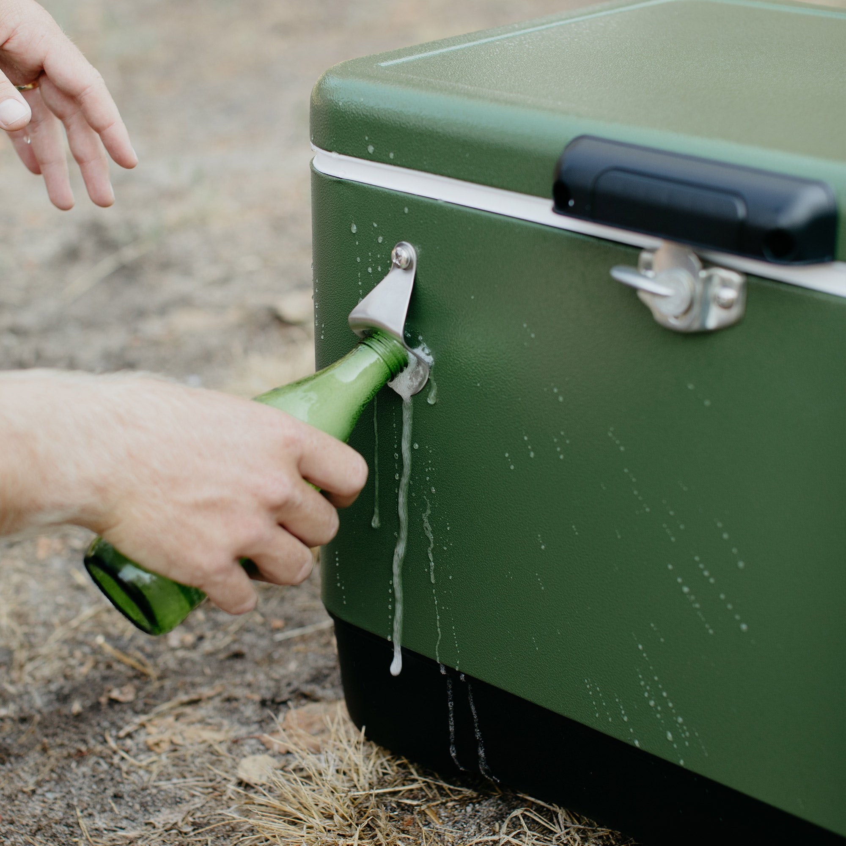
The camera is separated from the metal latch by 0.730 m.
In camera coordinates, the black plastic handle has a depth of 0.710 m.
